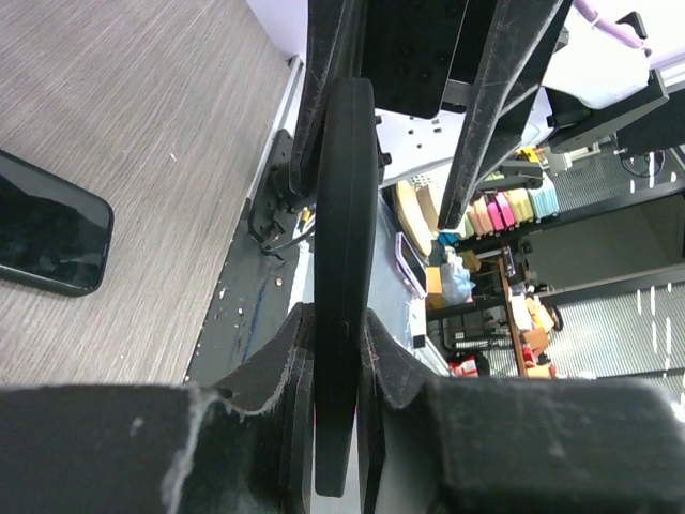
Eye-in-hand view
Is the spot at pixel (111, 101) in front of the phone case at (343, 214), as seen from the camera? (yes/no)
No.
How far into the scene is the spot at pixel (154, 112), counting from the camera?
About 39.1 centimeters.
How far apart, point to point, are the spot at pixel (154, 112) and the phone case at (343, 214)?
About 37.9 centimeters.
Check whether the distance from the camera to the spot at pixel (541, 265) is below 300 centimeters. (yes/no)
No.
